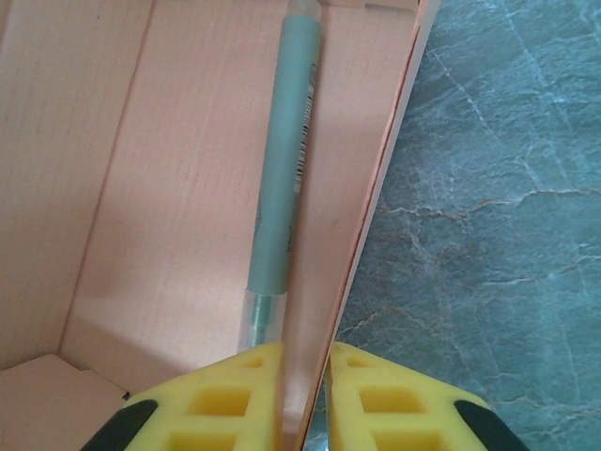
point-to-point distance the surface at (11, 176)–the green pen at (286, 159) - 0.082 metres
distance from camera to the green pen at (286, 159) - 0.106 metres
the paper box at (160, 188) camera depth - 0.125 metres
est. distance the paper box at (160, 188) to the surface at (168, 132) - 0.019 metres
depth of the surface at (45, 339) - 0.129 metres
depth reading for the surface at (320, 183) - 0.109 metres
